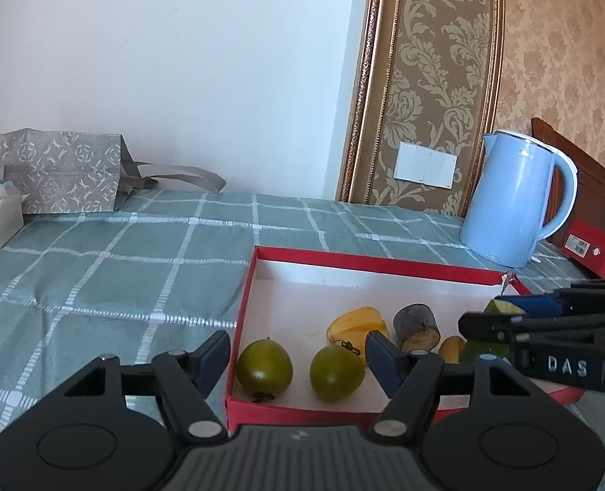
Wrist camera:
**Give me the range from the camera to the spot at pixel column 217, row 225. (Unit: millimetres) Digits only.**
429

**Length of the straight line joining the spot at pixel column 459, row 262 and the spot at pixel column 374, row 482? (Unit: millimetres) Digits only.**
464

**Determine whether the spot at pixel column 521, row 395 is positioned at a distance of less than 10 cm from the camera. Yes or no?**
Yes.

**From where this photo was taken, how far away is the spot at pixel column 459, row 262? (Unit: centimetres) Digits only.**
44.6

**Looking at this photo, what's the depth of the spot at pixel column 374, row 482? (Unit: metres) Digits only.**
0.044

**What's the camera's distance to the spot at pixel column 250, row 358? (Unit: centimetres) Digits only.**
17.6

